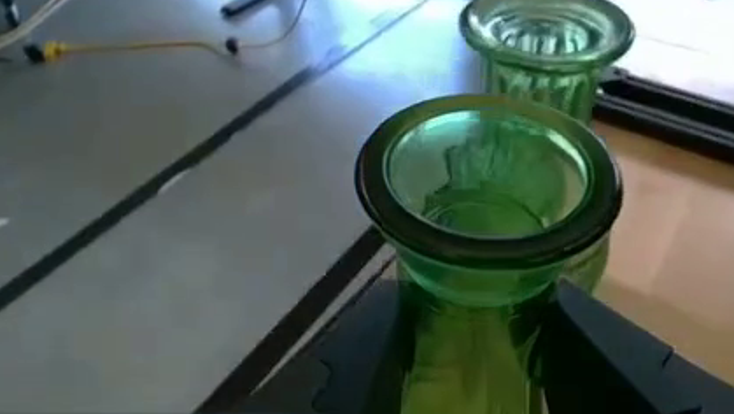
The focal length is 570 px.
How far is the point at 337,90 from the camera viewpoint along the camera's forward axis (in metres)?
2.180

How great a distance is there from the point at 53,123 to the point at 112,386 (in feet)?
3.889

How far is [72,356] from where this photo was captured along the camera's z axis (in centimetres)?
142.4

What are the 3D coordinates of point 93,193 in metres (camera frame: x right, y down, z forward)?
(-0.850, -0.041, 1.848)

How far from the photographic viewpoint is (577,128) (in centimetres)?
9.1

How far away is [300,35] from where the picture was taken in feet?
8.201

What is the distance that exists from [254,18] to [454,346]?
2.747m

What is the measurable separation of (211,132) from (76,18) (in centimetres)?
121.0

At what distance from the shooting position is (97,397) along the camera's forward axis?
1341 mm

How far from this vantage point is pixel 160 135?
203.8cm

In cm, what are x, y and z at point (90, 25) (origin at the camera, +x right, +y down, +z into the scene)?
(-124.7, -82.3, 266.6)

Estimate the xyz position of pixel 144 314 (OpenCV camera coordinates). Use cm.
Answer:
(-56.2, 27.5, 149.5)

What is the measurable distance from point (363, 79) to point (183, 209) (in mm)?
870

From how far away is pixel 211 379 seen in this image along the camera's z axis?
1.344m

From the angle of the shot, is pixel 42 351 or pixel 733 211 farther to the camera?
pixel 42 351

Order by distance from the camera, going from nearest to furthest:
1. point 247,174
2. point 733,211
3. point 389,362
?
1. point 389,362
2. point 733,211
3. point 247,174

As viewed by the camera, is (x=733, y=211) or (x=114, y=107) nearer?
(x=733, y=211)

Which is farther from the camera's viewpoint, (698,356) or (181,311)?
(181,311)

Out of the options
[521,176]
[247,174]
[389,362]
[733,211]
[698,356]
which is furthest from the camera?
[247,174]

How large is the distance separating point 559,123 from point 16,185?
2143mm

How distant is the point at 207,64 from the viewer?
236.3 cm

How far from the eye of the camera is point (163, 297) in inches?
60.29

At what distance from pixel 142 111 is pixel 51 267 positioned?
0.732 meters
